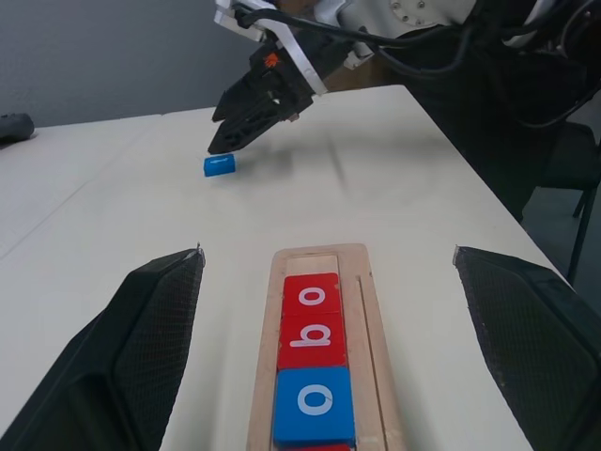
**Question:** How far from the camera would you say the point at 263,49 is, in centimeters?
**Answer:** 30.5 cm

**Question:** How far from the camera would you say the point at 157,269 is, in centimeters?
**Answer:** 8.1 cm

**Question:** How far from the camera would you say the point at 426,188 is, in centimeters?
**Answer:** 30.1 cm

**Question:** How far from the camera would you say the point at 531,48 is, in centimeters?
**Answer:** 31.5 cm

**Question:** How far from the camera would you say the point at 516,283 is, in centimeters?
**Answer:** 7.7 cm

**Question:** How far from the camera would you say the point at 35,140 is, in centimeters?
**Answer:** 55.7 cm

